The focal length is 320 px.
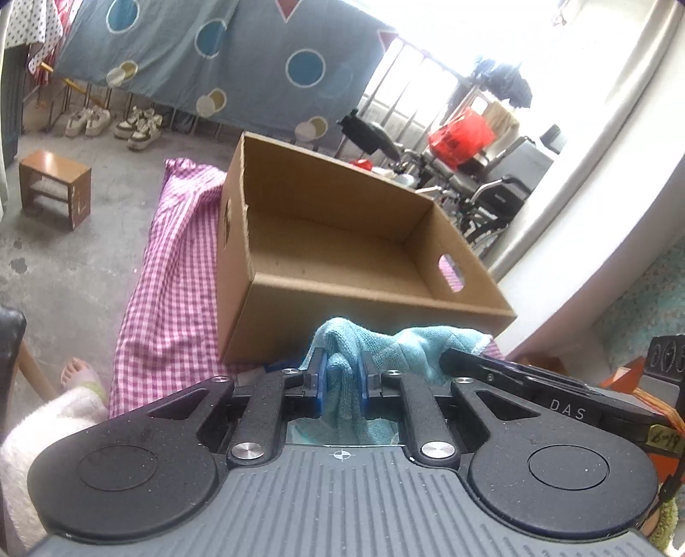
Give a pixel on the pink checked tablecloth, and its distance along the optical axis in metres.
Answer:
(171, 300), 0.300 metres

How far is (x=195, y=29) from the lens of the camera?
107.7 cm

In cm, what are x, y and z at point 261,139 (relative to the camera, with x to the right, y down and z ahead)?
(-11.4, -19.9, 40.7)

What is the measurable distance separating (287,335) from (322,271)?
0.19 metres

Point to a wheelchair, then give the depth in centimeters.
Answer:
[492, 193], 127.0 centimeters

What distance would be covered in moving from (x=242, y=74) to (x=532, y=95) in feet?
4.88

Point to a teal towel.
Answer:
(411, 347)

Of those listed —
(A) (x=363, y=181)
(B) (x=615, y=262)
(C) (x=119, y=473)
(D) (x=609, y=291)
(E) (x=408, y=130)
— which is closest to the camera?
(C) (x=119, y=473)

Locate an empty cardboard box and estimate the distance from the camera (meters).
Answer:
(343,300), 0.262 meters

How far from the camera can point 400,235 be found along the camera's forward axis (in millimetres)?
613

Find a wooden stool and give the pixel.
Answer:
(54,189)

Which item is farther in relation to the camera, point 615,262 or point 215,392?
point 615,262

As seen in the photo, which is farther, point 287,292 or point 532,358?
point 532,358

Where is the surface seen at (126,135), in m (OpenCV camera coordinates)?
(-1.075, -0.728, 1.202)

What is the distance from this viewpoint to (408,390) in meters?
0.09

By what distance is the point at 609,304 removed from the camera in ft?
3.65

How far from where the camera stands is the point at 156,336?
0.850 feet

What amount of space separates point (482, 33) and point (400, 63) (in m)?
0.71

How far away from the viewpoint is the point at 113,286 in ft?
2.44

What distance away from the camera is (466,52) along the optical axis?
1562 mm

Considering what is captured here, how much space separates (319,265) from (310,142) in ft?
4.89

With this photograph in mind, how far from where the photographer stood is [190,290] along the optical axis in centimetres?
32.3
